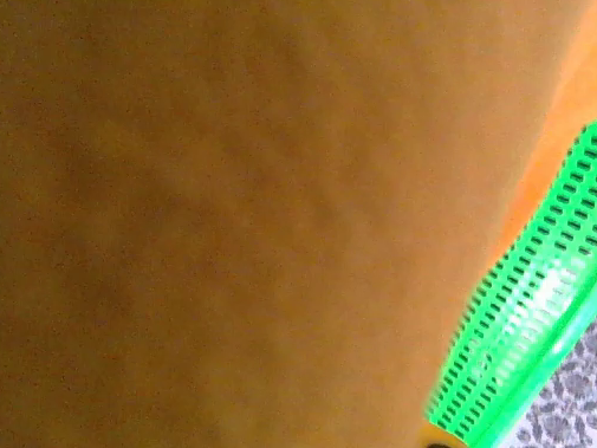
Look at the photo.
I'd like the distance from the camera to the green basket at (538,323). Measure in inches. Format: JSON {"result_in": 11.0}
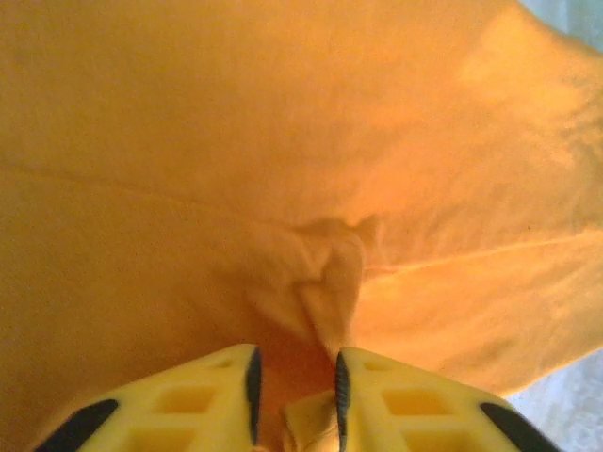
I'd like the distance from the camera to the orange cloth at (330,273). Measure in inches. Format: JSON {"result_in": 4.8}
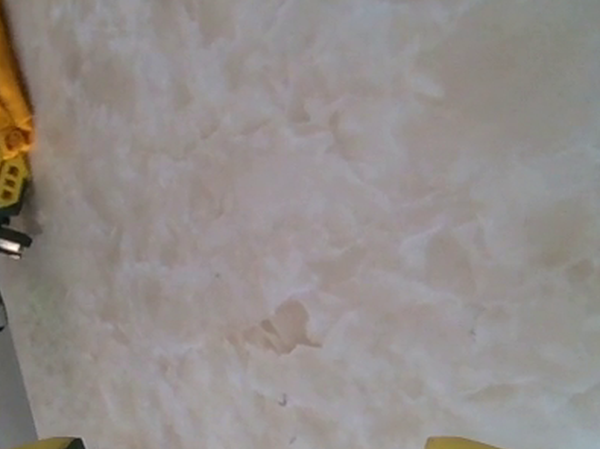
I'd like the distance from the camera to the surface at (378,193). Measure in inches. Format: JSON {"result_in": 10.0}
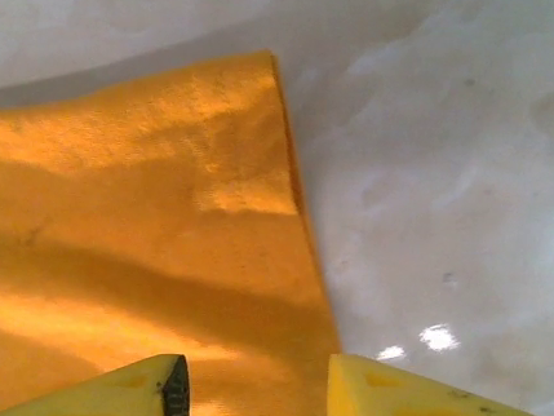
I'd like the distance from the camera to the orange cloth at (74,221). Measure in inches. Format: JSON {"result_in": 5.9}
